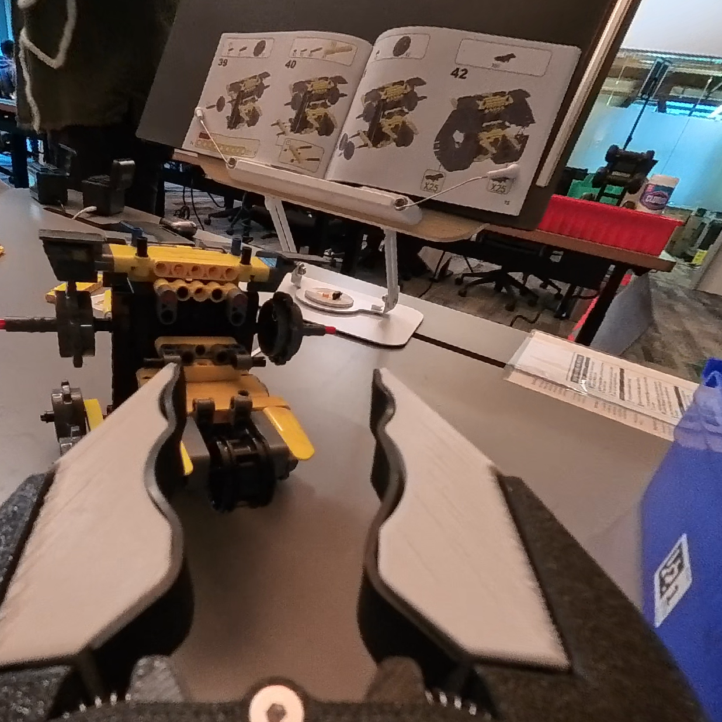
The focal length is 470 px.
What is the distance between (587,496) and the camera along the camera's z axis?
34.7 cm

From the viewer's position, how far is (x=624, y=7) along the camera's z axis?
42.5 centimetres

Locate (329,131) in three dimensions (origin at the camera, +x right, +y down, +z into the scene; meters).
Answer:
(-0.039, -0.214, 0.479)

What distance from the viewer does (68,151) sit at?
2.585 feet

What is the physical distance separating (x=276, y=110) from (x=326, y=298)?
0.203 metres

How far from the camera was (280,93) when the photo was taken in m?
0.499

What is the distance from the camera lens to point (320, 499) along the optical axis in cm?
26.7

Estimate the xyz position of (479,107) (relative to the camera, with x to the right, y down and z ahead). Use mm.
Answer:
(89, -204, 437)

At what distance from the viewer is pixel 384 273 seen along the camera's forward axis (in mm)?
4140

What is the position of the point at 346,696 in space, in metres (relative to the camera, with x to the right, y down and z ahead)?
(-0.007, 0.129, 0.167)

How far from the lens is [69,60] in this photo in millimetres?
894

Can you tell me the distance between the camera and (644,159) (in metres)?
1.962

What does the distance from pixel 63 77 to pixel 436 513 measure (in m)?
1.172

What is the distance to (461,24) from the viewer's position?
0.448 meters

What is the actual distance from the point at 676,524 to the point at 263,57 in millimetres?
538
